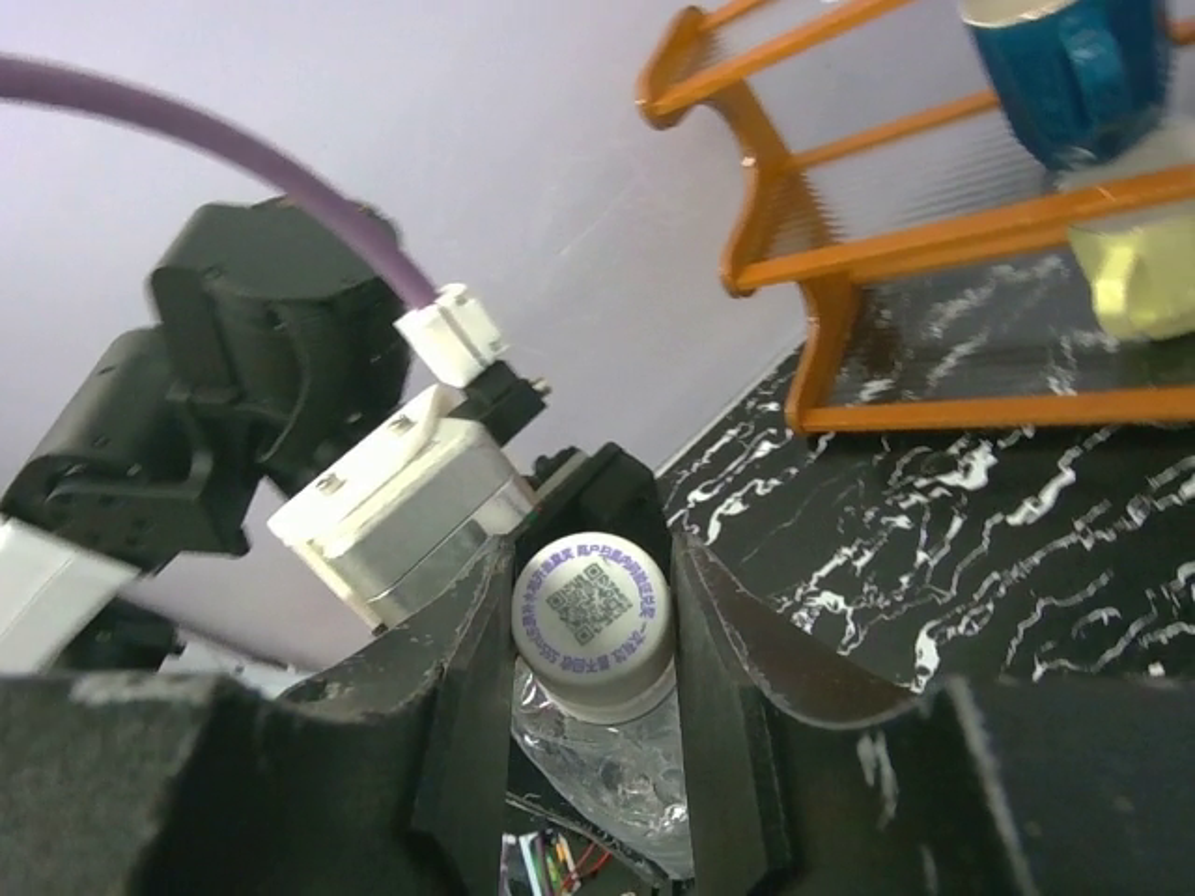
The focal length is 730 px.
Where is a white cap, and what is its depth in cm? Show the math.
Position in the image: (590, 624)
Edge pixels: (590, 532), (595, 721)
Apparent size = sqrt((595 - 590)^2 + (721 - 532)^2) = 189 px
Physical size: about 3.6 cm
Distance = focal length * physical size / apparent size = 730 * 3.6 / 189 = 13.9 cm
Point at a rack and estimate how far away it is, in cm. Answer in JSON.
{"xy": [781, 241], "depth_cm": 57.1}
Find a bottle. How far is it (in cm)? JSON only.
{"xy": [594, 717], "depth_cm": 13.9}
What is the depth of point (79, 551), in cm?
28.7
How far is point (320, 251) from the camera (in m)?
0.208
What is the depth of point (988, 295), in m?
0.597
